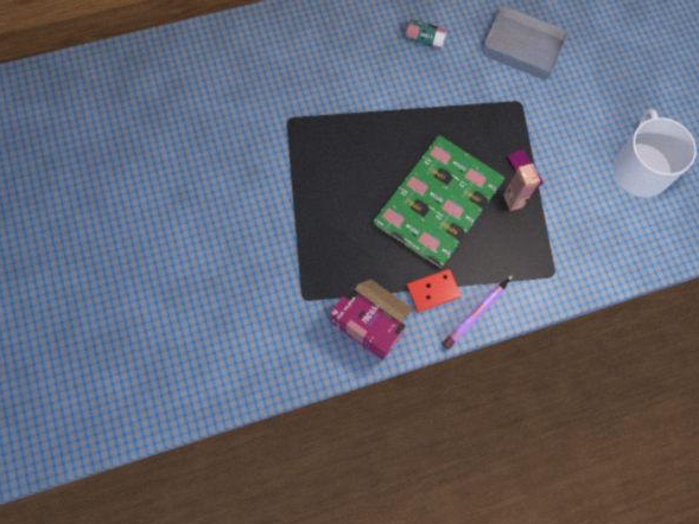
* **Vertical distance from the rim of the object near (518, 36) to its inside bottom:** 2.3 cm
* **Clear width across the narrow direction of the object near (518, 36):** 8.3 cm
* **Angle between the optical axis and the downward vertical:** 19 degrees
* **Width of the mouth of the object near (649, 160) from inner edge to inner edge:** 9.0 cm
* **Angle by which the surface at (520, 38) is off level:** 0 degrees
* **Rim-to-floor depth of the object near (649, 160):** 7.7 cm
